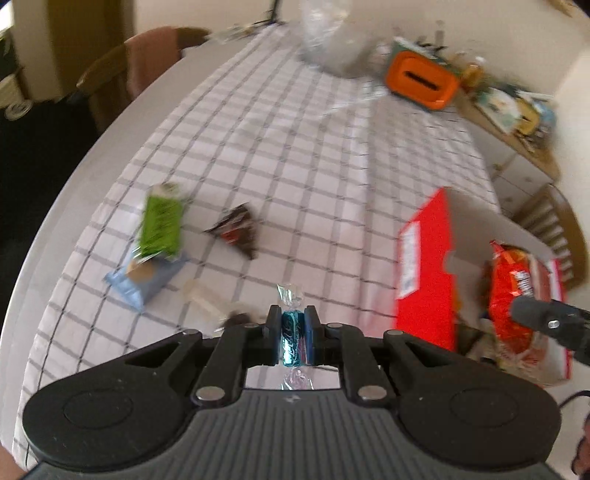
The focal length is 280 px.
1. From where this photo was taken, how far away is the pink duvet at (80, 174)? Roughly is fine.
I don't see a pink duvet.
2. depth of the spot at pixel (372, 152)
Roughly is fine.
46 centimeters
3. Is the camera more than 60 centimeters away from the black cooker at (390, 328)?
The camera can't see the black cooker from here.
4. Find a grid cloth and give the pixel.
(295, 155)
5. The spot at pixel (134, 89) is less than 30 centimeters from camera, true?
no
